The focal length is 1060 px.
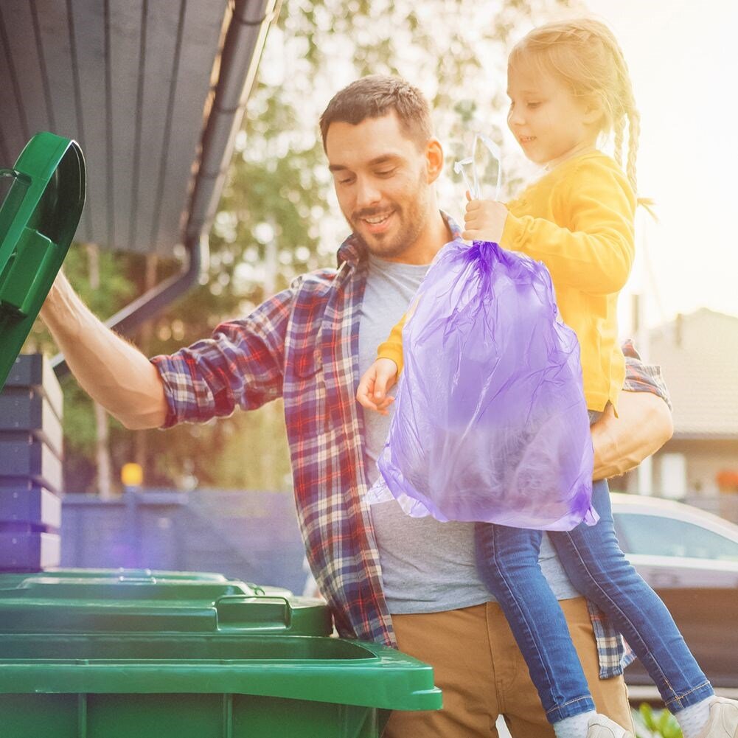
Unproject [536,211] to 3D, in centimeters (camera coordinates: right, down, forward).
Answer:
(31, -30, 199)

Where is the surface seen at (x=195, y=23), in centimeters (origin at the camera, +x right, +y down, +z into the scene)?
(-46, -92, 283)

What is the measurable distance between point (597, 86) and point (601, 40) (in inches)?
4.0

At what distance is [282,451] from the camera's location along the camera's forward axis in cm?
2530

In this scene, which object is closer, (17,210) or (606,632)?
(17,210)

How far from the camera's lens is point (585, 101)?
193 cm

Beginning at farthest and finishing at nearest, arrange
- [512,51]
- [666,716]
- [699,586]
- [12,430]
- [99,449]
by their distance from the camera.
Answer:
1. [99,449]
2. [699,586]
3. [666,716]
4. [12,430]
5. [512,51]

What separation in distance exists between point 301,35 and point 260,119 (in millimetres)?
4231

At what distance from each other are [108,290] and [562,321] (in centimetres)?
1710

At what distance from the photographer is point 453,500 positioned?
177 cm

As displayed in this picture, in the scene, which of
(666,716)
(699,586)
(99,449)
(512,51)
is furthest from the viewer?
(99,449)

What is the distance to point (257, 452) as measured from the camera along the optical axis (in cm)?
2495

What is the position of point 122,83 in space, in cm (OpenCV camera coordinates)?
(-76, -89, 328)

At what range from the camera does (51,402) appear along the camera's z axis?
3447 mm

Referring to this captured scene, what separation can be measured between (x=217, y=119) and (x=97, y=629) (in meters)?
1.99

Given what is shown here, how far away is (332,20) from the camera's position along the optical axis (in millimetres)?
10250

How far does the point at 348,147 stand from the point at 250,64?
0.90 metres

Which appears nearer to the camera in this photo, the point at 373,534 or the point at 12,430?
the point at 373,534

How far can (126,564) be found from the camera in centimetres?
823

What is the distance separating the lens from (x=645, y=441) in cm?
217

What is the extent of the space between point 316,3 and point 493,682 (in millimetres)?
8875

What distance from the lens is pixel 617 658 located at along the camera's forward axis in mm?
2209
